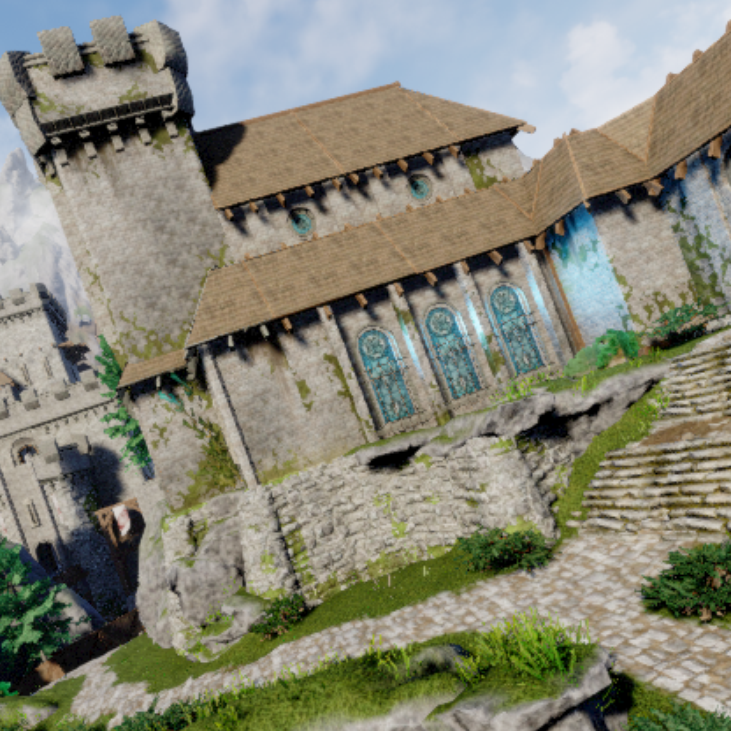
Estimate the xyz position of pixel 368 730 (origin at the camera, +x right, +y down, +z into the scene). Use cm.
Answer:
(4, 583, 842)

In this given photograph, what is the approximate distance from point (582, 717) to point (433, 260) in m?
18.5

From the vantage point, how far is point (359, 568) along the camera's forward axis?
64.0 feet

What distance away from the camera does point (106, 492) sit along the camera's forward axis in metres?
53.0

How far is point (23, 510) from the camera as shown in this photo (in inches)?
1849

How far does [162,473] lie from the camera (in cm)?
2204

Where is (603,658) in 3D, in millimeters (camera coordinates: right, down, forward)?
(3269, 4089, 7859)

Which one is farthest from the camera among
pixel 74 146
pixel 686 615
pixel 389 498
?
pixel 74 146

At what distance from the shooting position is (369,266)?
2339cm

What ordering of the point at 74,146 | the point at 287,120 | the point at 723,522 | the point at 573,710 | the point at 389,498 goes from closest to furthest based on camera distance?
the point at 573,710, the point at 723,522, the point at 389,498, the point at 74,146, the point at 287,120

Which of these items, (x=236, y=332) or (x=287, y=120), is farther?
(x=287, y=120)

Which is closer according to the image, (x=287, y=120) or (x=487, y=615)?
(x=487, y=615)

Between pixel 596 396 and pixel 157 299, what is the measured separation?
17.2 metres

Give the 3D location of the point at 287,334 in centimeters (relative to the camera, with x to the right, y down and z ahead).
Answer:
(-310, -111, 2169)

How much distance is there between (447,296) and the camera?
23970 mm

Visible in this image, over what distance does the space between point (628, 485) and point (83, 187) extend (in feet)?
76.2

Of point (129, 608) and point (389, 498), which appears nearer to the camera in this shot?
point (389, 498)

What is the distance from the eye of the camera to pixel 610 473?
17216 millimetres

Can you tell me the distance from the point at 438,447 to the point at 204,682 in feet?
34.5

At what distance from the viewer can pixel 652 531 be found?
47.3 feet

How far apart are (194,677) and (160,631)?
5.63 meters

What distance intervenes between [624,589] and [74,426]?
53.9m

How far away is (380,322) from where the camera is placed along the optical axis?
22908 millimetres
